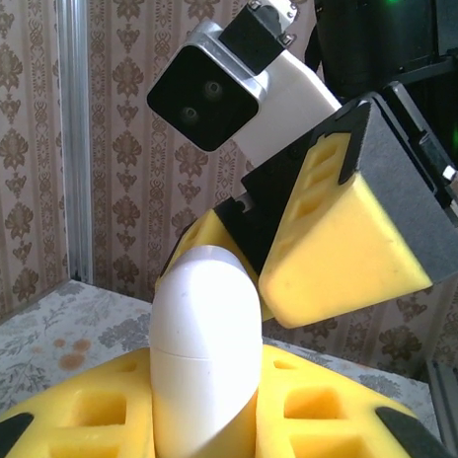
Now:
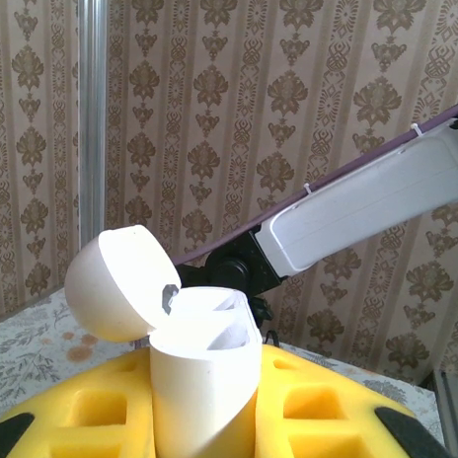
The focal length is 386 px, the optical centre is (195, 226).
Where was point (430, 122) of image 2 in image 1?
moved
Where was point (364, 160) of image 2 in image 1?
moved
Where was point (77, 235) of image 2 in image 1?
[64, 238]
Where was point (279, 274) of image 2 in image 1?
moved
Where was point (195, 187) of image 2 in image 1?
[184, 185]
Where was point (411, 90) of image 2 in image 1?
hidden
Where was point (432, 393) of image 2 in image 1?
[426, 385]
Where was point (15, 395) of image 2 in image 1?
[7, 408]
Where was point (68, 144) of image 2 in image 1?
[51, 145]
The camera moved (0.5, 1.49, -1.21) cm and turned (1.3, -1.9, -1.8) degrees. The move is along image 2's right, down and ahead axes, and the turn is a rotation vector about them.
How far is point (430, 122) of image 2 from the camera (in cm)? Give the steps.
Match in image 1: it moved, so can't triangulate
Depth ≈ 30.9 cm
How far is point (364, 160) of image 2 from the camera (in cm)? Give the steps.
Match in image 1: it moved, so can't triangulate
Depth ≈ 32.3 cm
